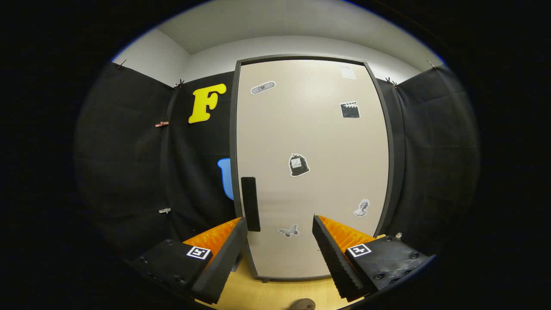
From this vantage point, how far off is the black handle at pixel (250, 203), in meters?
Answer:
I'd say 0.30 meters.
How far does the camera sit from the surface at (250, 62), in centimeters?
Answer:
30 centimeters from the camera.
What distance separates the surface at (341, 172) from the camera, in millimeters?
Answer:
I'd say 281 millimeters.
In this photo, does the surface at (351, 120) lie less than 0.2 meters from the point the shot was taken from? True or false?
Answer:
False.
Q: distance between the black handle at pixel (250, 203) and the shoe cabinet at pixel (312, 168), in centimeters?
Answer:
roughly 16 centimeters
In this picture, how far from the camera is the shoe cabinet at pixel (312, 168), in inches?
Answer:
The camera is 11 inches from the shoe cabinet at pixel (312, 168).
